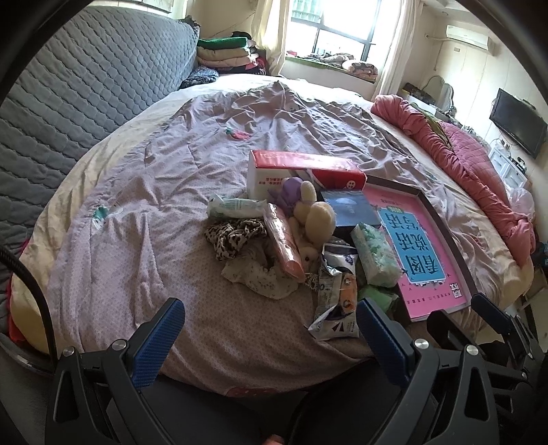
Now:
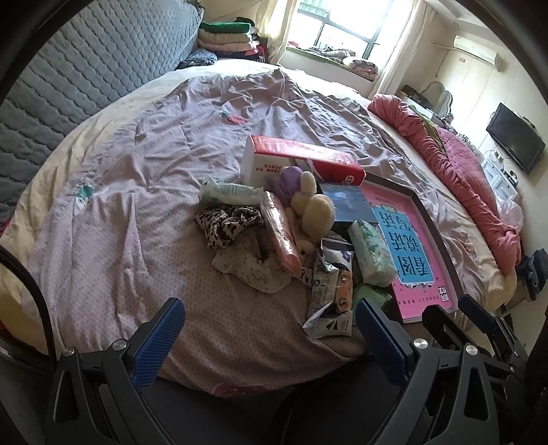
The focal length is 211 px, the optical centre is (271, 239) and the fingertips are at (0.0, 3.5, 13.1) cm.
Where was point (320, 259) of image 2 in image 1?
[323, 264]
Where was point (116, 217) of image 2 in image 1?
[131, 235]
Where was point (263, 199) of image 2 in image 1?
[266, 210]
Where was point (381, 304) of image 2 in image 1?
[387, 304]
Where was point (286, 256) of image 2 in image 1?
[287, 263]
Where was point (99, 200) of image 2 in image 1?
[114, 220]
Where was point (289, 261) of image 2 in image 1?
[291, 267]
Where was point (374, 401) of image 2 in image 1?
[383, 401]
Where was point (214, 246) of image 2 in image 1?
[222, 257]
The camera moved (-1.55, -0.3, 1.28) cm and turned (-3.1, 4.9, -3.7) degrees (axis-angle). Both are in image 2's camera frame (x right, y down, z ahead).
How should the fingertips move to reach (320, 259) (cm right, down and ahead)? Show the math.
Match in image 1: (323, 264)
Lens distortion: small
With the camera's turn undone = (323, 264) rotated by (3.1, -4.9, 3.7) degrees = (303, 255)
Parallax in x = 303 - 320 = -17 px
Pixels from centre = 303 - 271 = 32 px
Depth = (focal length · move right - pixels from centre · move ahead) / parallax = (211 · (-1.55) - 32 · 1.28) / (-17) = (-327.05 - 40.96) / (-17) = -368.01 / (-17) = 21.6 cm
Right of the camera = (x - centre x) · depth / focal length = (320 - 271) · 21.6 / 211 = 5.0 cm
Down from the camera = (y - centre y) · depth / focal length = (259 - 239) · 21.6 / 211 = 2.0 cm
Offset = (right, down, depth) - fingertips = (5.0, 2.0, 21.6) - (0.0, 3.5, 13.1) = (5.0, -1.5, 8.5) cm
Between the fingers? no
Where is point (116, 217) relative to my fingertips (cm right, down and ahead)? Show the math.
Match in image 1: (131, 235)
Lens distortion: too large to triangulate
Estimated depth ≈ 21.6 cm
Right of the camera ≈ -20.0 cm
Down from the camera ≈ -2.9 cm
Offset = (right, down, depth) - fingertips = (-20.0, -2.9, 21.6) - (0.0, 3.5, 13.1) = (-20.0, -6.4, 8.5) cm
Between the fingers? no
